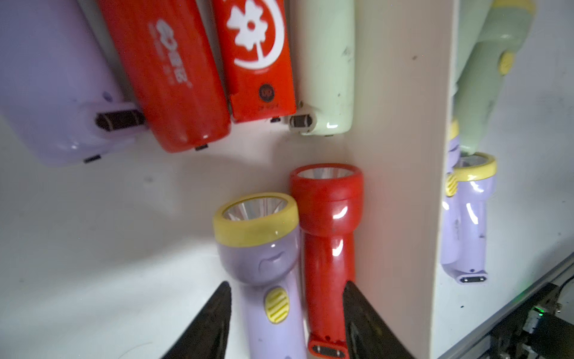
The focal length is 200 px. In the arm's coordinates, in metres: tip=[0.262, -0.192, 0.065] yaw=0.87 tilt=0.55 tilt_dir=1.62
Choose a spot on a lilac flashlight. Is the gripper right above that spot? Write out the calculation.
Lilac flashlight: pixel (264, 264)
Where the gripper would land: (279, 280)
Offset right in the picture ≈ -0.008 m
Offset up in the picture ≈ 0.011 m
Picture right, in the arm's axes = (cos(yaw), sin(yaw)) = (cos(0.87), sin(0.87)) = (0.645, 0.764)
Picture up, in the arm's axes = (-sin(yaw), cos(yaw)) = (-0.764, 0.645)
Move = offset right × picture right + offset up × picture up = -0.008 × (0.645, 0.764) + 0.011 × (-0.764, 0.645) = (-0.014, 0.001) m
Target = tip + move = (0.262, -0.192) + (-0.014, 0.001) = (0.248, -0.191) m
Length of the move = √((-0.014)² + 0.001²) = 0.014 m
Lined up (within 0.02 m)? 0.014 < 0.02, so yes
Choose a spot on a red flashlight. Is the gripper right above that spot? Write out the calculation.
Red flashlight: pixel (329, 217)
Where the gripper would land: (279, 280)
Offset right in the picture ≈ 0.030 m
Offset up in the picture ≈ 0.027 m
Picture right, in the arm's axes = (cos(yaw), sin(yaw)) = (cos(0.87), sin(0.87)) = (0.645, 0.764)
Picture up, in the arm's axes = (-sin(yaw), cos(yaw)) = (-0.764, 0.645)
Move = offset right × picture right + offset up × picture up = 0.030 × (0.645, 0.764) + 0.027 × (-0.764, 0.645) = (-0.001, 0.040) m
Target = tip + move = (0.262, -0.192) + (-0.001, 0.040) = (0.261, -0.152) m
Length of the move = √((-0.001)² + 0.040²) = 0.040 m
Lined up (within 0.02 m)? 0.040 ≥ 0.02, so no
